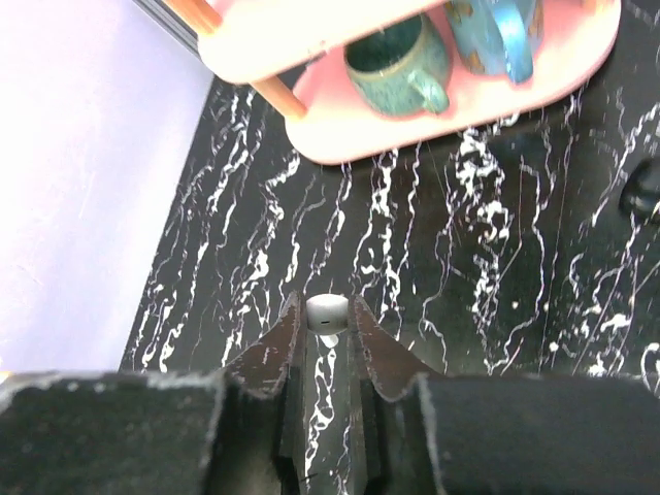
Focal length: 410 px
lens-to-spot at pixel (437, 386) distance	0.03 m
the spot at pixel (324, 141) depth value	0.53 m
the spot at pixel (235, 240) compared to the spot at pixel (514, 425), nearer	the spot at pixel (514, 425)
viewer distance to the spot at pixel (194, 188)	0.68 m
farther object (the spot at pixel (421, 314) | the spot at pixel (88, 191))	the spot at pixel (88, 191)
